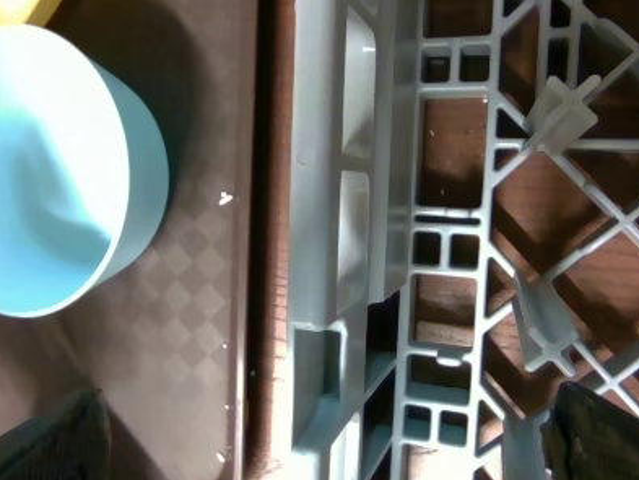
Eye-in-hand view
Measured from the camera, point 410,371 is 21cm away.
Between point 208,428 and point 303,438, the more distant from the lens is point 208,428.
Of the two, point 623,129 and point 217,62, the farther is point 217,62.
From the lens, point 140,46 is about 25cm away.
The camera sees point 600,85 at a depth of 17cm.
The vector from point 217,62 to point 600,85 has a length of 15cm.
As the crow flies, point 303,438 to point 140,46 is 20cm.
The real-world distance between point 410,371 and point 623,129 is approximately 12cm.
